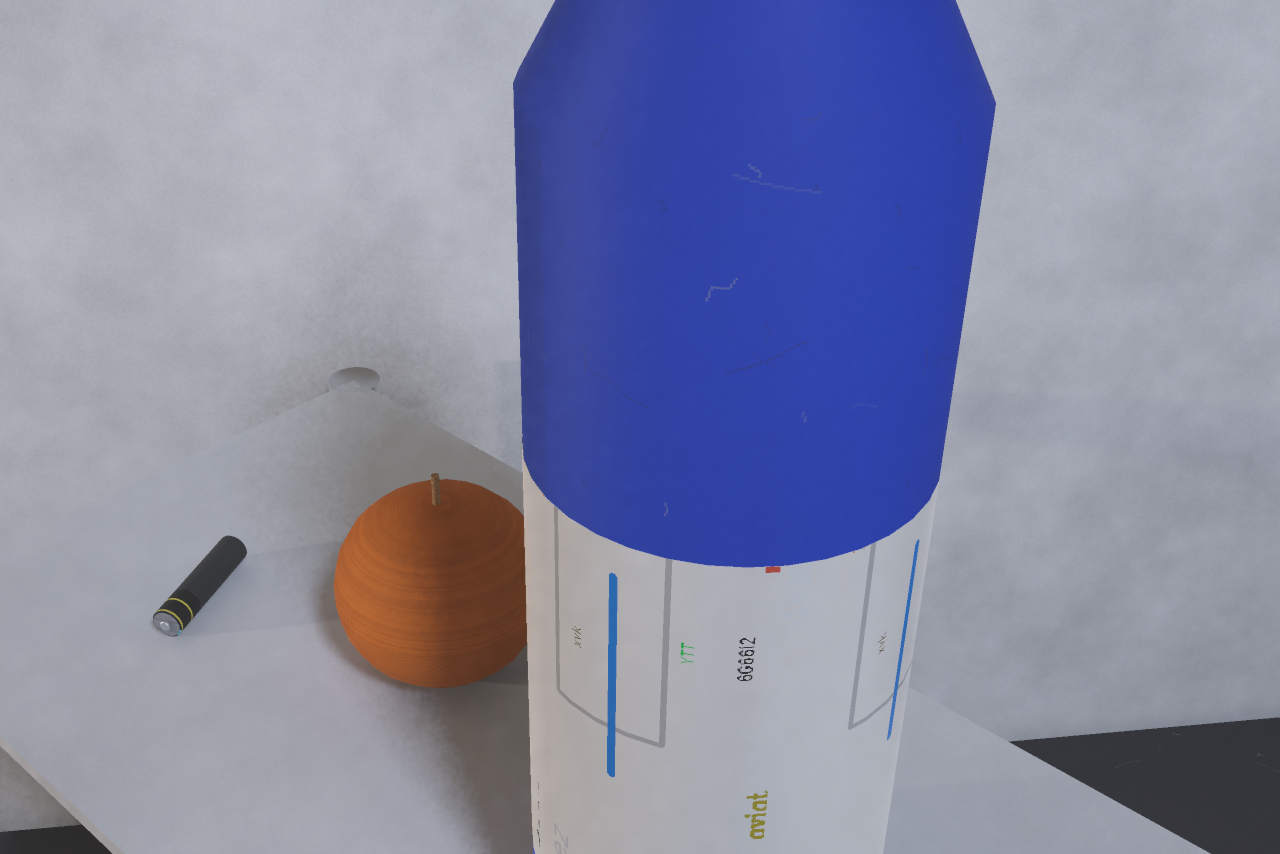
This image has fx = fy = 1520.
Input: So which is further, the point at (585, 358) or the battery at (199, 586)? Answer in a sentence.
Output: As for the point at (585, 358) and the battery at (199, 586), the farther away is the battery at (199, 586).
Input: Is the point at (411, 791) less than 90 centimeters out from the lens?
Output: yes
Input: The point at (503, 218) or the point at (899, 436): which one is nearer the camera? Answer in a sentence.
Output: The nearer to the camera, of the point at (503, 218) and the point at (899, 436), is the point at (899, 436).
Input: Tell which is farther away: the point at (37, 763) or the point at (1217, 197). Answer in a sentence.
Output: When the point at (37, 763) and the point at (1217, 197) are compared by camera distance, the farther is the point at (1217, 197).
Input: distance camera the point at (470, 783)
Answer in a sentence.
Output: Looking through the camera, the point at (470, 783) is about 44.6 centimeters away.
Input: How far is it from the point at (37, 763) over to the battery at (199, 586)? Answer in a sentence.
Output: As the crow flies, the point at (37, 763) to the battery at (199, 586) is 8.0 centimeters.
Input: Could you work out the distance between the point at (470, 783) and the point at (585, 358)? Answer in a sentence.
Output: The Euclidean distance from the point at (470, 783) to the point at (585, 358) measures 21.3 centimeters.
